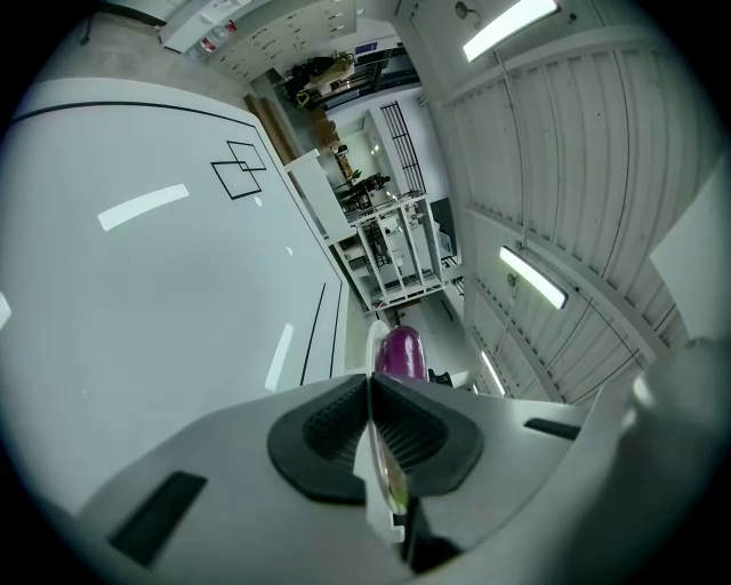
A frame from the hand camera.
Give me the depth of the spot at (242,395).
13.5 centimetres.
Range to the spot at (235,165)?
20.1 centimetres.
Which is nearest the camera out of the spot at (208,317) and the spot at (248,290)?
The spot at (208,317).
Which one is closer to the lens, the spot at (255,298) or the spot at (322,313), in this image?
The spot at (255,298).
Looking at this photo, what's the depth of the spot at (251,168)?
24.1 centimetres.
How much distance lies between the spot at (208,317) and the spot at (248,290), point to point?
6.5 centimetres.
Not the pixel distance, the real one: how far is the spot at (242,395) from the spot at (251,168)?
35.6 centimetres.
